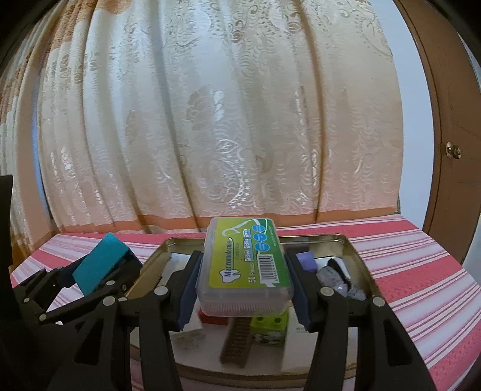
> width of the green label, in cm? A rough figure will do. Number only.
4
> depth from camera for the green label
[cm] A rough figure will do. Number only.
11
